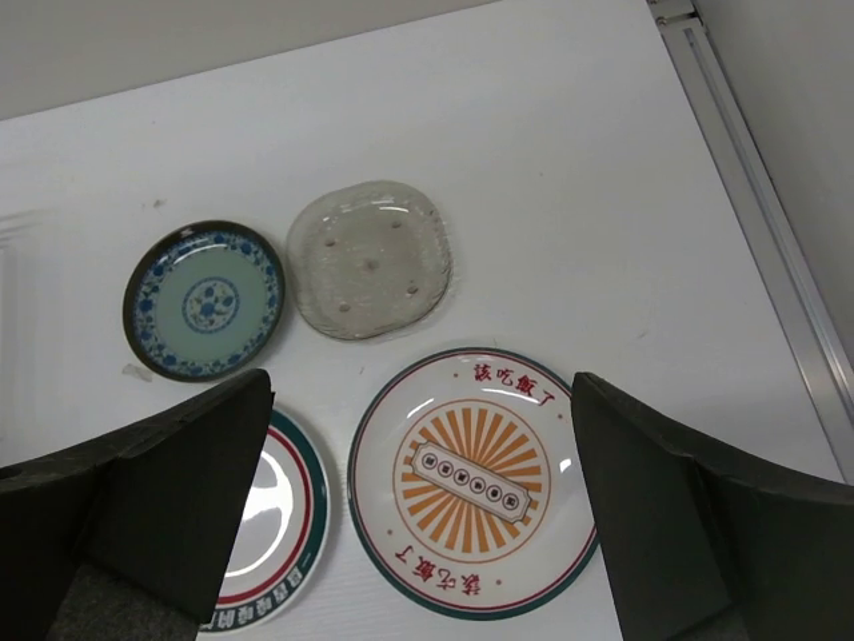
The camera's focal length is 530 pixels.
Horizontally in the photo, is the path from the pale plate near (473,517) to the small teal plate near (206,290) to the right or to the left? left
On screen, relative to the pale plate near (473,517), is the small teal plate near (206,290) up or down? up
